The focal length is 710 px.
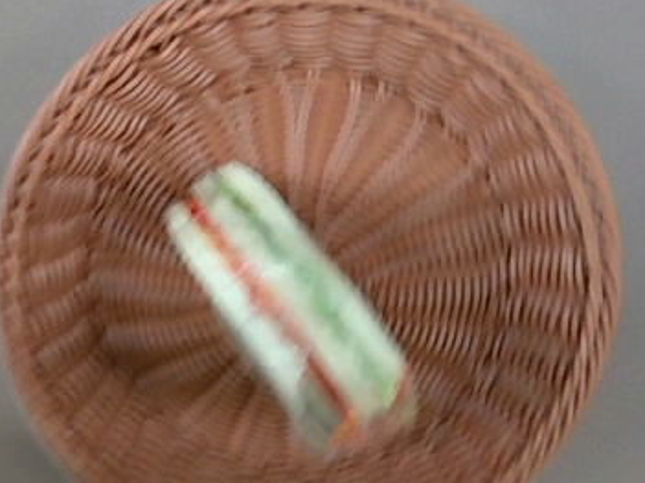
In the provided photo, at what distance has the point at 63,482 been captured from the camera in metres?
0.410

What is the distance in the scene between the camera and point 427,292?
377 mm

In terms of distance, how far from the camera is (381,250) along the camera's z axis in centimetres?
37.4

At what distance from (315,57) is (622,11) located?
0.148 meters

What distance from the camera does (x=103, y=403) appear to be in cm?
36.9

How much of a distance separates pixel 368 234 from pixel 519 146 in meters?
0.082

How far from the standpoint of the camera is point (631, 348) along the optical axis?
1.323ft

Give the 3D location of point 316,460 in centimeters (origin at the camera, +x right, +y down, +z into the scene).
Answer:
(-0.4, 12.3, 39.5)

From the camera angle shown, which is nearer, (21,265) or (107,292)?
(21,265)

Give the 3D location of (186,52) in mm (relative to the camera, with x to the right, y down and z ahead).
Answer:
(-62, -86, 324)

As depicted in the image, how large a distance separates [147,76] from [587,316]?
230 mm

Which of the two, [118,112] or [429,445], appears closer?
[118,112]

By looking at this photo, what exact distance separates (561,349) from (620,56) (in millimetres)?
145

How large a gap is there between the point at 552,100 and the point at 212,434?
0.784 feet

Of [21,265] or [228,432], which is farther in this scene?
[228,432]

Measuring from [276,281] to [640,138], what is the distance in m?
0.205

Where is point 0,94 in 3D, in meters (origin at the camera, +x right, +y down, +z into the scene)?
(-0.170, -0.078, 0.362)

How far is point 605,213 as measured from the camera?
334 millimetres

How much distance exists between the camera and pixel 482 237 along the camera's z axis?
1.230 feet

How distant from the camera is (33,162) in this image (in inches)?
12.36

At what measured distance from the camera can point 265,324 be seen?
0.949 ft
